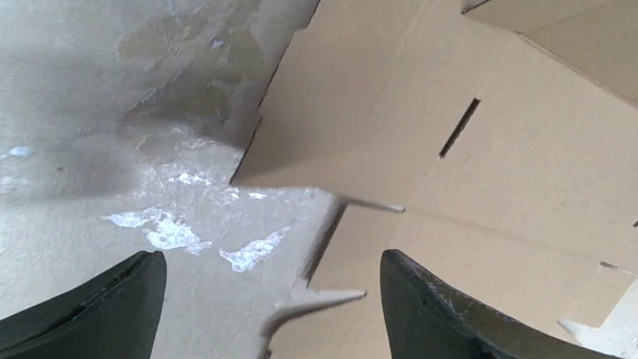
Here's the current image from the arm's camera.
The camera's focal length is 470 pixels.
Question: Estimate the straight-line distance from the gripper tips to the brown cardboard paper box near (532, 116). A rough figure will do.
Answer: Roughly 15 cm.

